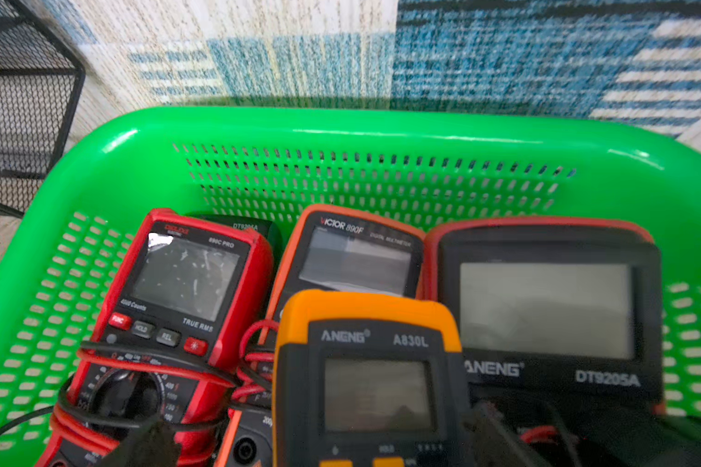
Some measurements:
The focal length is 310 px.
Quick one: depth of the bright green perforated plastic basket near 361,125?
0.177 m
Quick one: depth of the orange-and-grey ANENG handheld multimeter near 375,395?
0.105 m
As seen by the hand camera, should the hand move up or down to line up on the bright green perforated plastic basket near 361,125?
Up
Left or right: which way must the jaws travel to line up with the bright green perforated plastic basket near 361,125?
Right
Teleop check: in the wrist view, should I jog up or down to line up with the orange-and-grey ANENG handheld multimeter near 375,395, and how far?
Up 0.002 m
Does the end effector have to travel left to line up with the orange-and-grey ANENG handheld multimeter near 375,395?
No
